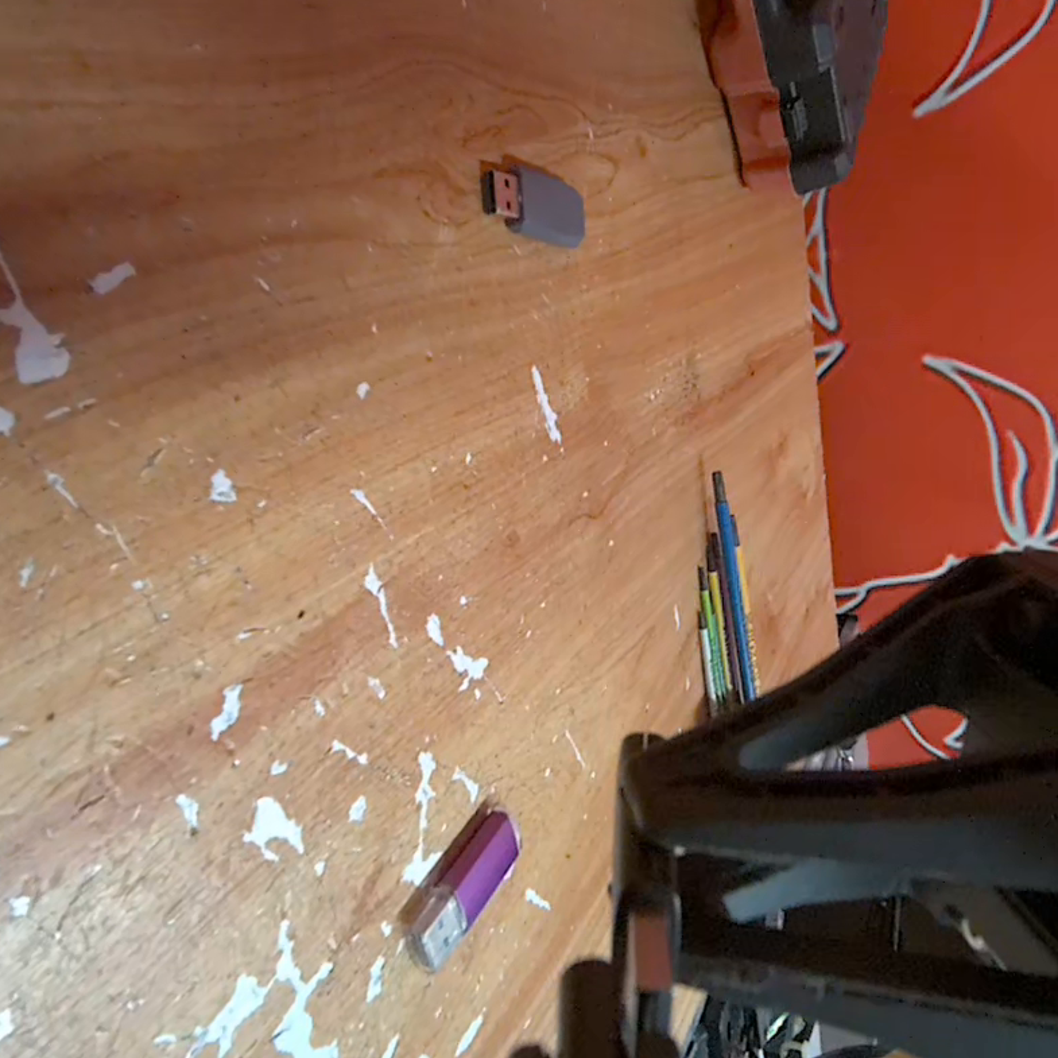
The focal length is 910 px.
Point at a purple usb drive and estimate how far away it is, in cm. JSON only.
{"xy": [473, 865], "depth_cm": 26.7}
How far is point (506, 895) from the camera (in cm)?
29.4
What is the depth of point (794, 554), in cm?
60.4
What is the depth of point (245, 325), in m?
0.198
